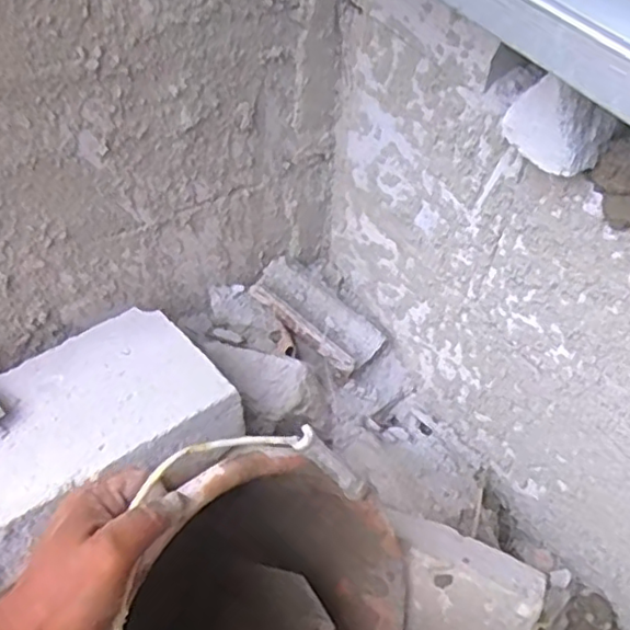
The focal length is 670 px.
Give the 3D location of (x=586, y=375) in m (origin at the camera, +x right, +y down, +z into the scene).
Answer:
(0.228, 0.051, 0.565)

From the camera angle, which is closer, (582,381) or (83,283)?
(582,381)

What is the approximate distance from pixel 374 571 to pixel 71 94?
0.478m

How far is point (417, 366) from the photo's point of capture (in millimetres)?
801

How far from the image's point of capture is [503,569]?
0.572 meters

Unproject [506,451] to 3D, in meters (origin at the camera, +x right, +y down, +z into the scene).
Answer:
(0.202, 0.145, 0.711)

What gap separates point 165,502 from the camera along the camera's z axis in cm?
39.9

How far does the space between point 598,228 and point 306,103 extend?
345 mm

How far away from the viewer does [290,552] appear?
0.596m

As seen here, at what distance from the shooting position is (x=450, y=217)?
0.645 m

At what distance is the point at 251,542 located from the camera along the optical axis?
0.600 m

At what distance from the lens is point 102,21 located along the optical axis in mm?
550

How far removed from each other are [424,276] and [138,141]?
1.054 ft

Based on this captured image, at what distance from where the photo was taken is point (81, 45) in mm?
554

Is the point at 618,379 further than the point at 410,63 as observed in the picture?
No

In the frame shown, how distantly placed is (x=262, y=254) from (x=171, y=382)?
247mm

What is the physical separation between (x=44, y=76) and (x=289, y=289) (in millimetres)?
373

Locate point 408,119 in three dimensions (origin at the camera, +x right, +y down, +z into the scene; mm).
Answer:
(89, -186, 643)

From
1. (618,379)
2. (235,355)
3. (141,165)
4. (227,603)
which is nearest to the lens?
(618,379)

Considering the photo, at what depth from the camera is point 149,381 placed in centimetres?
66.5

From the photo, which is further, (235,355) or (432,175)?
(235,355)

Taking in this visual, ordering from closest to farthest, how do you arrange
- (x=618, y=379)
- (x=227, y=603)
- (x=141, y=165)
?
(x=618, y=379), (x=227, y=603), (x=141, y=165)

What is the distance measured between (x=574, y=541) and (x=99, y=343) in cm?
52.7
